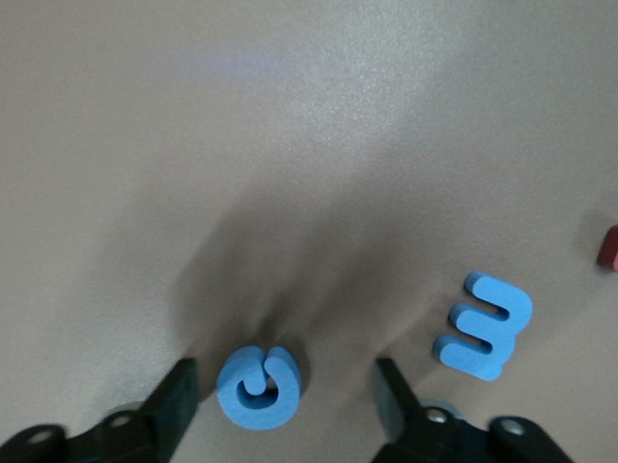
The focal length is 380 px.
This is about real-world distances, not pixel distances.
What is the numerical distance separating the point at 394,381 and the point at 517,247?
6.6 centimetres

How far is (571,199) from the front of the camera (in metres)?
0.132

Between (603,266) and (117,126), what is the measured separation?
0.183m

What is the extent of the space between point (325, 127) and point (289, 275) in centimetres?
5.5

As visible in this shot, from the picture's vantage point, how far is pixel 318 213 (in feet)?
0.444

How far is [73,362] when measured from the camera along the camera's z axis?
5.76 inches

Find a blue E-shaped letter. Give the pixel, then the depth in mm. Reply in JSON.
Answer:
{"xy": [485, 326], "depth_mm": 134}

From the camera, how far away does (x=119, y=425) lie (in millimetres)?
105

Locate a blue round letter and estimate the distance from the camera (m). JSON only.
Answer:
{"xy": [259, 388], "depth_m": 0.136}

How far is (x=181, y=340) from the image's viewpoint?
144 millimetres

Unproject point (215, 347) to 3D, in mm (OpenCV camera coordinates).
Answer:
(-37, 44, 144)

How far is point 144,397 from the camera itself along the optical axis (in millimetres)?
148

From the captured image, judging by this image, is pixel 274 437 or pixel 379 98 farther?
pixel 274 437

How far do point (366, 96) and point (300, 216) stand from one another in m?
0.047

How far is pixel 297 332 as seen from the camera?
14.3cm

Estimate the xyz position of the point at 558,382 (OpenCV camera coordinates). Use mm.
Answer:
(96, 58, 143)

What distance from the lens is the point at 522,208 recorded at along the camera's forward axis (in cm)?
13.3
